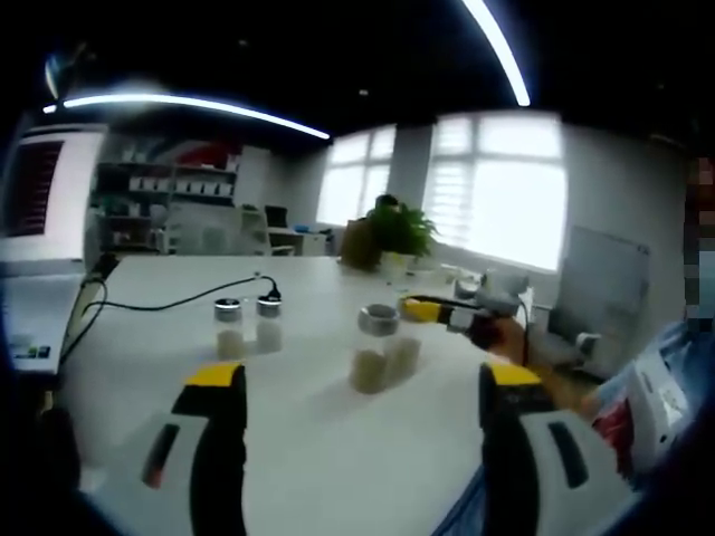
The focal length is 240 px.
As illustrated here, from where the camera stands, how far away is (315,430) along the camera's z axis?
21.4 cm

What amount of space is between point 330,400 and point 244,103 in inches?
164.18

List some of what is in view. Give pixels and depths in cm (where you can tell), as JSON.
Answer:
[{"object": "window", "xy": [499, 184]}, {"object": "seasoning bottle", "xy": [375, 348], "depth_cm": 28.9}]

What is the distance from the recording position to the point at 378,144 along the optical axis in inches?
133.90

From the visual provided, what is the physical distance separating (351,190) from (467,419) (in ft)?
12.761

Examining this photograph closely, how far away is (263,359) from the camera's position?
0.333m

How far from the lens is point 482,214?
229.6cm

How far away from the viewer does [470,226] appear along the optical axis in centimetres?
239.9

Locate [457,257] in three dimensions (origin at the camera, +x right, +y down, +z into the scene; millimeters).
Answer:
(1061, -89, 2491)

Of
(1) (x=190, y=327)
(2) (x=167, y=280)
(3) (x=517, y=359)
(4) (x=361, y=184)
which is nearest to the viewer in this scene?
(3) (x=517, y=359)

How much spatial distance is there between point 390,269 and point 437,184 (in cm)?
207.8

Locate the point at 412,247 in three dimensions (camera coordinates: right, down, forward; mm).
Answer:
(233, -85, 1089)

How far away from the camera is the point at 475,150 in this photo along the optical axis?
228.5 centimetres

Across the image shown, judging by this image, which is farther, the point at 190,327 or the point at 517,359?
the point at 190,327

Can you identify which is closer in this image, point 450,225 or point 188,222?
point 188,222

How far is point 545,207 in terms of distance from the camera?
69.80 inches

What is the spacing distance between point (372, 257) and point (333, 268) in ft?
0.684

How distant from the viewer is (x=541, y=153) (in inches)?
67.84
